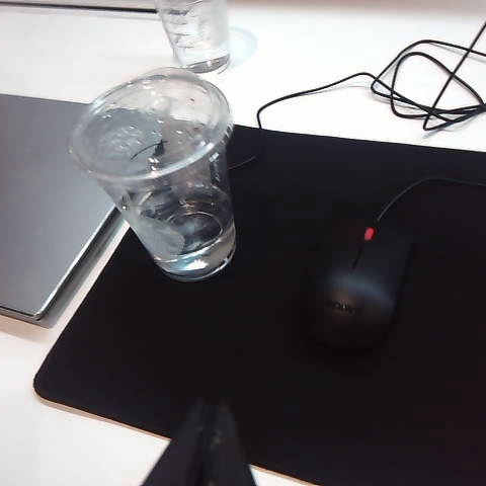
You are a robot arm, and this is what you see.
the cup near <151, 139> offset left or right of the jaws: left: 5.7 centimetres
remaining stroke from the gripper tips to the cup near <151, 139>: 19.8 centimetres
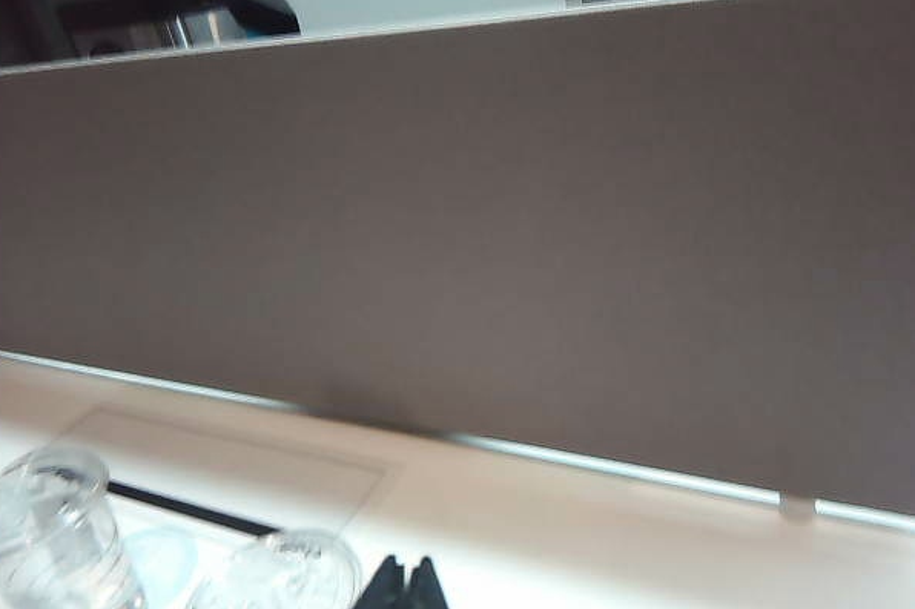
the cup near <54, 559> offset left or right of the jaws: left: 26.0 centimetres
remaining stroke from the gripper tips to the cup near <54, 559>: 22.6 centimetres
